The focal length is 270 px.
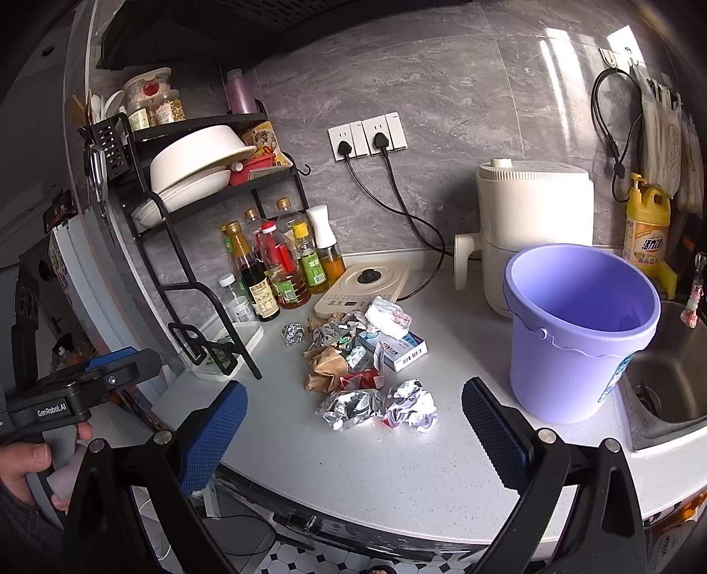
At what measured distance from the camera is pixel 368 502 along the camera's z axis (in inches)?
9.52

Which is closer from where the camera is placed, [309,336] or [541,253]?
[541,253]

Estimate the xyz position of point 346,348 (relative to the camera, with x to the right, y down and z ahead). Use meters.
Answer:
(-0.011, 0.075, 0.450)

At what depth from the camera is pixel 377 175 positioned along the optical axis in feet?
1.944

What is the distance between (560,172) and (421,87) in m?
0.355

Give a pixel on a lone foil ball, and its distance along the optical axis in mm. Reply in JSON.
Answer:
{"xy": [293, 334], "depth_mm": 516}

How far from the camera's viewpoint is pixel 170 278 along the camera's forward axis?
50.5cm

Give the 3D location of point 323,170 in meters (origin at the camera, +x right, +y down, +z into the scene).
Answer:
(-0.075, -0.336, 0.629)

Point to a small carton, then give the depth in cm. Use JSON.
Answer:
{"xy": [400, 349], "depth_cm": 41.7}

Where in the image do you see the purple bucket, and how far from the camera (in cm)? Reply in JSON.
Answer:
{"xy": [579, 331], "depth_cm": 15.9}

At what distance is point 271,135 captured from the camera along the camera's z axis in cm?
57.6

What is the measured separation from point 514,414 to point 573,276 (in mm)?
327

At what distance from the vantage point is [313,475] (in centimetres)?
28.7

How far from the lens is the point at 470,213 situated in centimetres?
56.4

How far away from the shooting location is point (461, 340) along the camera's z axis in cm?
42.5

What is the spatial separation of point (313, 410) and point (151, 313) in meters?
0.409

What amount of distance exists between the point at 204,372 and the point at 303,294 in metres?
0.306

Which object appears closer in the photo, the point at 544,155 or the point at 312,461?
the point at 312,461

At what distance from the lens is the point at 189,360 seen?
53.1cm

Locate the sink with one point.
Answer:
(663,389)

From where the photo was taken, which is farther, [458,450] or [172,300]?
[172,300]
